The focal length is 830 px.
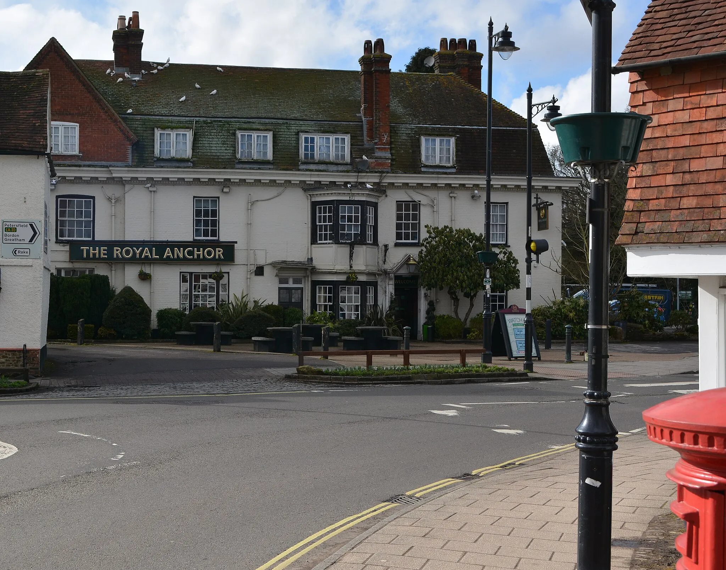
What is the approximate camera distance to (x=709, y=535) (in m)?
3.49

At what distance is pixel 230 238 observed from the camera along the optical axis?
32.9 metres

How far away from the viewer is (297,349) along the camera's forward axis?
24516 mm

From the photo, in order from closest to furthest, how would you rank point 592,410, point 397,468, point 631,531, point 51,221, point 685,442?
1. point 685,442
2. point 592,410
3. point 631,531
4. point 397,468
5. point 51,221

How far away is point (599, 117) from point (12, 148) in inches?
687

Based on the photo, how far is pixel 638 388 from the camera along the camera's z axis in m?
18.5

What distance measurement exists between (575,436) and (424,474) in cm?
450

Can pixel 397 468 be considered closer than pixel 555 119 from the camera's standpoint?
No

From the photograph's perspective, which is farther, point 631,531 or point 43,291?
point 43,291

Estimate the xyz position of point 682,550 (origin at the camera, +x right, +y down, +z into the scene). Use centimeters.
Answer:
(142, 118, 367)

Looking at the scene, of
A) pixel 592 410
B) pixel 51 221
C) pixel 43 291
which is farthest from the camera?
pixel 51 221

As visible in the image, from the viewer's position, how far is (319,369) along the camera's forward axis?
19.6 meters

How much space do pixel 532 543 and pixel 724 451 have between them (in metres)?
3.38

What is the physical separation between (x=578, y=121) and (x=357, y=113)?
99.4 ft

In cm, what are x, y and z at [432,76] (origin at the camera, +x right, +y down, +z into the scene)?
(319, -955, 3778)

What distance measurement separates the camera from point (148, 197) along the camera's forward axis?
3247 cm

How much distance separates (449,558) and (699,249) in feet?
12.7

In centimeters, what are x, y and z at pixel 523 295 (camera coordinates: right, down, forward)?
(679, 47, 3497)

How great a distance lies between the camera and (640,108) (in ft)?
27.9

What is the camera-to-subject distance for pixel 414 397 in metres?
16.4

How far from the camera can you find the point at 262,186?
33031 millimetres

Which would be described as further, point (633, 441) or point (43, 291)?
point (43, 291)

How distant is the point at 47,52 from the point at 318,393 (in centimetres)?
2253
